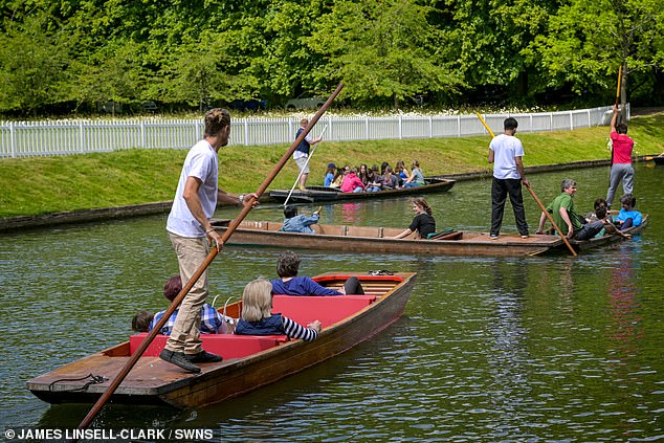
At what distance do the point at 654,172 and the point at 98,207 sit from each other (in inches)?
782

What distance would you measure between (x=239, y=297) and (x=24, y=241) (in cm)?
825

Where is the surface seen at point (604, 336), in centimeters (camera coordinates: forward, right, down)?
(1319, 315, 133)

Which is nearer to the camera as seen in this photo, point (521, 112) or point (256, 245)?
point (256, 245)

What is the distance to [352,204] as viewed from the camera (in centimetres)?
2972

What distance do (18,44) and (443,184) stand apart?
18.8m

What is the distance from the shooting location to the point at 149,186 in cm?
3064

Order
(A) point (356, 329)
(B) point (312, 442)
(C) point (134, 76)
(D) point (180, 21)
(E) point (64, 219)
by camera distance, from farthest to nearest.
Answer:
(D) point (180, 21), (C) point (134, 76), (E) point (64, 219), (A) point (356, 329), (B) point (312, 442)

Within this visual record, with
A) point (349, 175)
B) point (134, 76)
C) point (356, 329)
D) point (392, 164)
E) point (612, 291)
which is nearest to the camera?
point (356, 329)

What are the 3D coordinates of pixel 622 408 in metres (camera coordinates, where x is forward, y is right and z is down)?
(10.29, 2.62, 1.69)

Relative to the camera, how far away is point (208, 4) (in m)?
58.3

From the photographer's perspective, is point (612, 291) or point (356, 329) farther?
point (612, 291)

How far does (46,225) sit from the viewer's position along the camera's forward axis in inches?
1006

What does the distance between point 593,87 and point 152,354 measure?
51562 mm

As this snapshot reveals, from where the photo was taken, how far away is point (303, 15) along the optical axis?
56.7 meters

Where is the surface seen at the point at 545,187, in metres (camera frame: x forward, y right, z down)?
(33.91, 6.32, -0.99)

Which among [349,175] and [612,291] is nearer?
[612,291]

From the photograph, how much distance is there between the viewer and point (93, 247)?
2159 cm

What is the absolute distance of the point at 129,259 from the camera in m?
20.0

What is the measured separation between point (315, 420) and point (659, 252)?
11.2 meters

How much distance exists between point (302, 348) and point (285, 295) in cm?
162

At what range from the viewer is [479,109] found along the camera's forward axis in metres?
55.5

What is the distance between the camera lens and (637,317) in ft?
46.6
